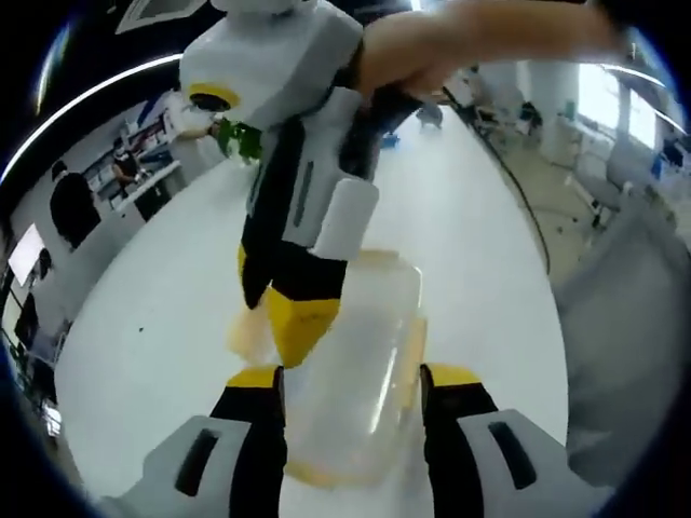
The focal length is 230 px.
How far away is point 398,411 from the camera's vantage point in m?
0.157

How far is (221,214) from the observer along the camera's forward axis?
0.483 metres

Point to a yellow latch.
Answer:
(252, 335)

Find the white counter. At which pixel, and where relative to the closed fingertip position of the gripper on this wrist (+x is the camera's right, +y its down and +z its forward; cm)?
[161,302], offset (-33.4, 2.4, 17.2)

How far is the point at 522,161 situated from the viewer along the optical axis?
2.521 meters

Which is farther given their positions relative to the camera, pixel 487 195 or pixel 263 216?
pixel 487 195

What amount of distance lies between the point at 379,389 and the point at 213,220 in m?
0.504

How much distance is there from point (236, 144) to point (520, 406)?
2.523 feet

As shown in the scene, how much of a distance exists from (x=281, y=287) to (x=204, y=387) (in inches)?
8.14

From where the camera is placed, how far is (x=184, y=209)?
23.64 inches

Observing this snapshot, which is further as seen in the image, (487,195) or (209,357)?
(487,195)

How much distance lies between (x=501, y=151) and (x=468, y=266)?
3.738m

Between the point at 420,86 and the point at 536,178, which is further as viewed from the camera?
the point at 536,178

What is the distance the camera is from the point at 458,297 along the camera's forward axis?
0.228 meters

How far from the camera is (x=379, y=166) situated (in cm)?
50.9

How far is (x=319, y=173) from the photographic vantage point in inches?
3.18

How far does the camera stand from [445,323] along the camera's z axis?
0.209 m

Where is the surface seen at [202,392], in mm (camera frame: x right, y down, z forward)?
(-166, 146, 182)

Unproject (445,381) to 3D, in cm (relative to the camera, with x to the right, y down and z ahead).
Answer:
(3.9, 5.1, 8.1)

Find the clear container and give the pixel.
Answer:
(351, 377)
